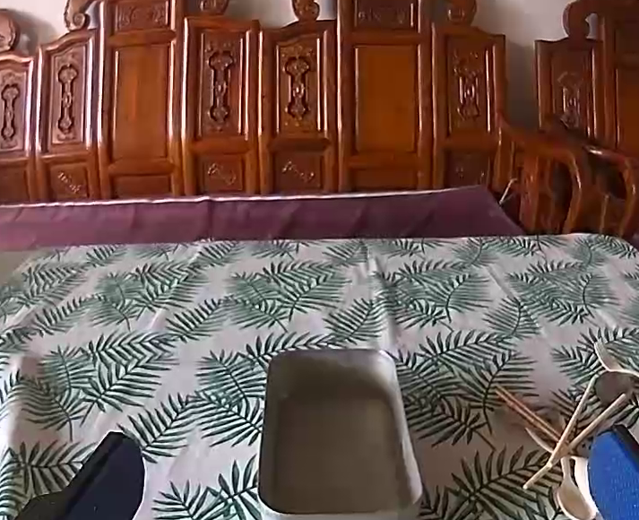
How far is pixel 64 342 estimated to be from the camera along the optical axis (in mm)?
656

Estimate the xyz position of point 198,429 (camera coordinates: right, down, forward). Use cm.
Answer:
(-12.1, 16.4, 51.5)

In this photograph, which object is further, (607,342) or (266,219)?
(266,219)

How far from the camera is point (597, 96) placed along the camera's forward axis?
1.472 m

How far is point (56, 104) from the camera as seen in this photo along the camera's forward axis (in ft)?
4.974

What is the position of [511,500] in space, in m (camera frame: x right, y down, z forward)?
(0.161, 0.205, 0.417)

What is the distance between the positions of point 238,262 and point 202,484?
1.494 ft

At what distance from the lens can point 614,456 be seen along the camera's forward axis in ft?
0.335

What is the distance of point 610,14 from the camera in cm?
140.7

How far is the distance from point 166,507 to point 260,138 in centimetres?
122.8

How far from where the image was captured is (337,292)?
766 mm

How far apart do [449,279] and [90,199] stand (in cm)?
118.5

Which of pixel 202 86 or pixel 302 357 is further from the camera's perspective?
pixel 202 86

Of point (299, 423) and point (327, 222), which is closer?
point (299, 423)

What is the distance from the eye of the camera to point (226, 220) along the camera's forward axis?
1350 millimetres

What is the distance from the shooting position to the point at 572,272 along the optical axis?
2.677 feet

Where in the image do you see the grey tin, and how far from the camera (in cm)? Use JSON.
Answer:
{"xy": [338, 447], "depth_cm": 48.8}

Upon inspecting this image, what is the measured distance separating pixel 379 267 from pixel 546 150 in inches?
22.31
